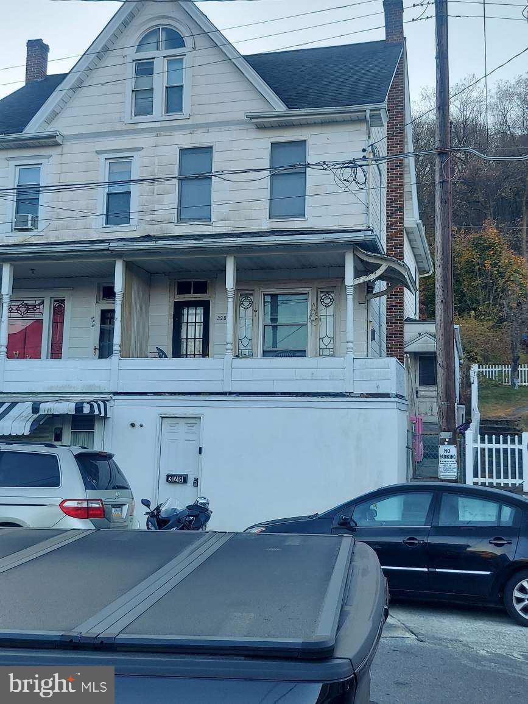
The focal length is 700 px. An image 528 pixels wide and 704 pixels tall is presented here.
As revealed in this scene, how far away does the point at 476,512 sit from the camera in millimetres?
8461

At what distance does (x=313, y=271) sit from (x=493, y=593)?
33.8ft

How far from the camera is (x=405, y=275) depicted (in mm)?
15914

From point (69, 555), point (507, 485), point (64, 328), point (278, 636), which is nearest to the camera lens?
point (278, 636)

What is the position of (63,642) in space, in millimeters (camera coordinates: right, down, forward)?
(-648, 938, 2258)

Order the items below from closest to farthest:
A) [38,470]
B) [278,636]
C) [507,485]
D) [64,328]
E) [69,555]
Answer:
[278,636] → [69,555] → [38,470] → [507,485] → [64,328]

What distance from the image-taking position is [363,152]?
15.9 meters

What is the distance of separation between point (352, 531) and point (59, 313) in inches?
482

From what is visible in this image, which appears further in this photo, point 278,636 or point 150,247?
point 150,247

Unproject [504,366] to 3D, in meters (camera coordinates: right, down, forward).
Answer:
(11.06, 0.66, 32.19)

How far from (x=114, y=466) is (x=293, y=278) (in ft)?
27.4

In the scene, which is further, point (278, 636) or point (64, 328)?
point (64, 328)

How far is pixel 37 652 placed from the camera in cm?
224

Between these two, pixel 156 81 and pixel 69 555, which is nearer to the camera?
pixel 69 555

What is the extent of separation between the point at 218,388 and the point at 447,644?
8901 mm

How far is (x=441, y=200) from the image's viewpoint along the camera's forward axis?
12.5m

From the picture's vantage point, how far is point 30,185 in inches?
709

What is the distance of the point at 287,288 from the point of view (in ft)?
56.5

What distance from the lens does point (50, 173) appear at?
1783 cm

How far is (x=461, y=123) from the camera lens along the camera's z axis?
1842 inches

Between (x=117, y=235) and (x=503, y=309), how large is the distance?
21753 mm

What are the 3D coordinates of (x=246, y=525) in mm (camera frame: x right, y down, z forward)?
(-368, 3627, 14602)

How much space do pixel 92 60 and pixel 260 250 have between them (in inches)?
270
